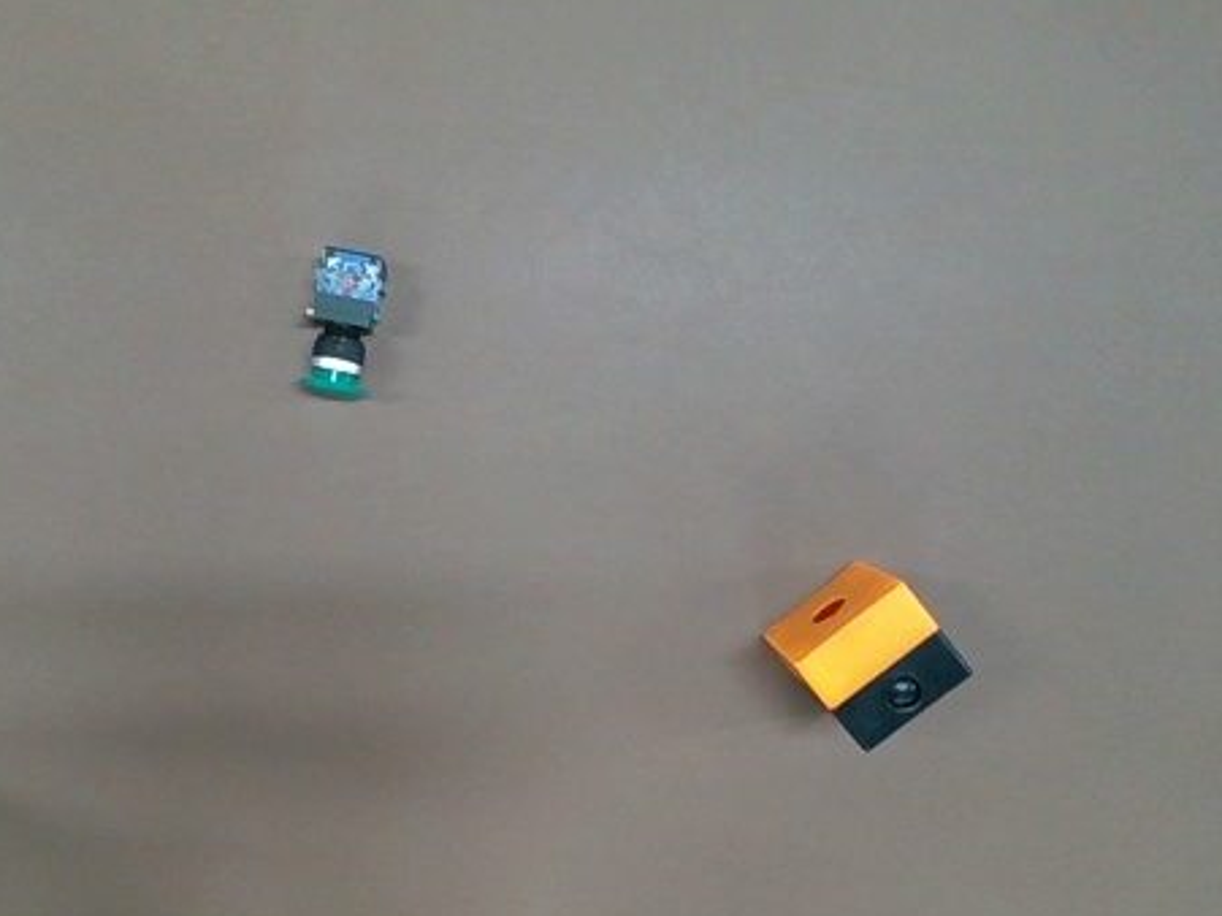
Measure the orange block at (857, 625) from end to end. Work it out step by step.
Physical size ≈ 7.1 cm
Endpoints: (798, 673), (907, 587)
Size in pixels = √((907 − 798)² + (673 − 587)²) = 139 px
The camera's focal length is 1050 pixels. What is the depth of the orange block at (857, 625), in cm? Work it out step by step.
Distance = focal length × physical size ÷ size in pixels = 1050 × 7.1 ÷ 139 = 53.6 cm
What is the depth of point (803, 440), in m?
0.607
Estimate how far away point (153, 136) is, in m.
0.589
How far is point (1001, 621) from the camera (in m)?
0.623
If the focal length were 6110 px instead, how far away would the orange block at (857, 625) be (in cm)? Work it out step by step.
Distance = focal length × physical size ÷ size in pixels = 6110 × 7.1 ÷ 139 = 312.1 cm
